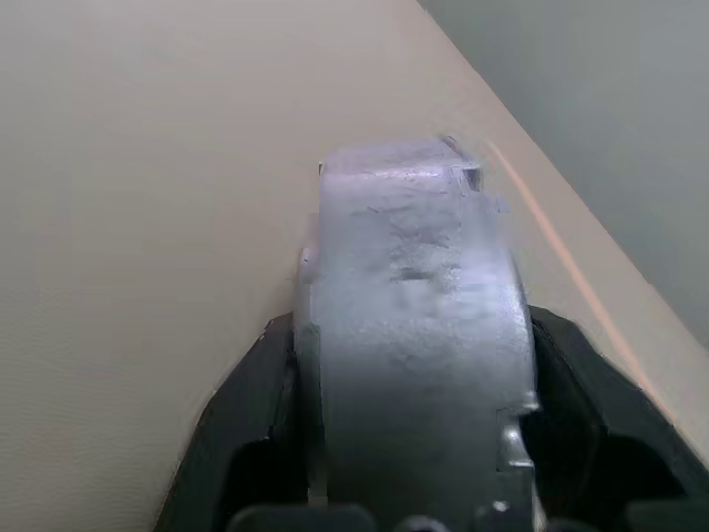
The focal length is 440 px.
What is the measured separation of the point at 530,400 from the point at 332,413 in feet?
0.101

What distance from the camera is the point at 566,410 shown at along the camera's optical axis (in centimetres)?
6.5

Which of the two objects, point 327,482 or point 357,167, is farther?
point 357,167

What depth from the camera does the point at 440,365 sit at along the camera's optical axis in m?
0.073

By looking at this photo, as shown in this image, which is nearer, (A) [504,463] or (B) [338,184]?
(A) [504,463]

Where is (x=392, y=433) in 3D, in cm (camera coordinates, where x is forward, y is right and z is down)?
(6.9, 0.6, 2.7)

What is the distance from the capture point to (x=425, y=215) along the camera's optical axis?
0.280ft

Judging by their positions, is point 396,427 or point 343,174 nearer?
point 396,427

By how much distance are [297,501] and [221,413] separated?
0.018 meters

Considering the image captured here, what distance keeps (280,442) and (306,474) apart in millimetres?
13

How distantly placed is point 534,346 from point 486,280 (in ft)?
0.045

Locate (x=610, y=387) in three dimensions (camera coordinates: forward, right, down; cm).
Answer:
(6.6, 3.9, 1.8)

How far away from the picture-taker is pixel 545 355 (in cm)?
7.3

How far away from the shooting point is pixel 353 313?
0.072 meters

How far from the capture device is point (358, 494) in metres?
0.066

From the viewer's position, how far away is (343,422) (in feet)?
0.227

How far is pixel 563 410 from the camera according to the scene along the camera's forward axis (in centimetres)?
6.5

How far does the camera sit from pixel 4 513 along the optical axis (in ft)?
0.263

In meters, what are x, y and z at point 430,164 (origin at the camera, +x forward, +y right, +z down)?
(0.100, 0.017, -0.024)

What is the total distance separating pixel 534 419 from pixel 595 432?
1.1cm
